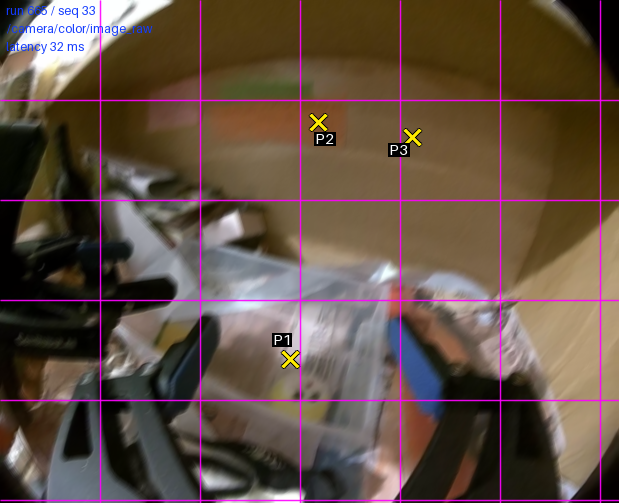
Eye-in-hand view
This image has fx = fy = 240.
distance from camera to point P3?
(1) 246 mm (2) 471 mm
1
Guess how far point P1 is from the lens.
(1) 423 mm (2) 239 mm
2
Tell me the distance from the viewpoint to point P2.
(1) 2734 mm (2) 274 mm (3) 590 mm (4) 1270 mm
2
